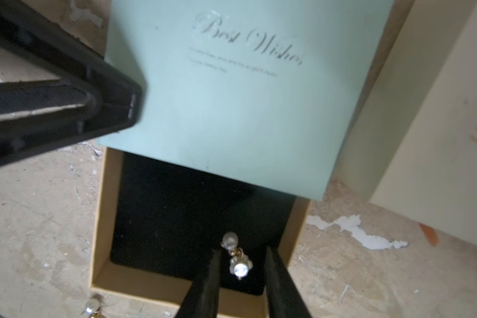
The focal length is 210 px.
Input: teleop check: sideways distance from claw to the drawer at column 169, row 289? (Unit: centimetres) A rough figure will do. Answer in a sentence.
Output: The horizontal offset in the image from the tool tip to the drawer at column 169, row 289 is 4 cm to the left.
